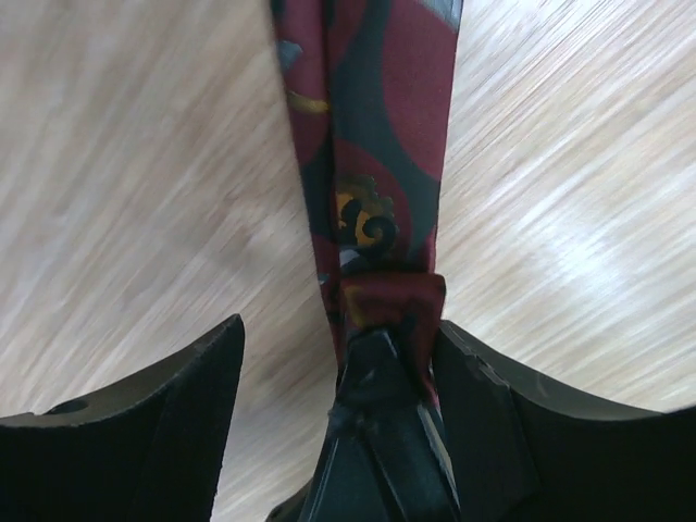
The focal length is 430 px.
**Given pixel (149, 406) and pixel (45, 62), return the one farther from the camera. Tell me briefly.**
Pixel (45, 62) is farther.

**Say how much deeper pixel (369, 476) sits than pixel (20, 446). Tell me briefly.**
Depth difference is 8.6 centimetres.

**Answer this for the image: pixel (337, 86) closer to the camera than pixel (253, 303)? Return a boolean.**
True

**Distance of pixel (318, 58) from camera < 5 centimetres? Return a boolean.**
False

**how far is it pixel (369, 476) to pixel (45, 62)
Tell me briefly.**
That's roughly 14.9 centimetres.

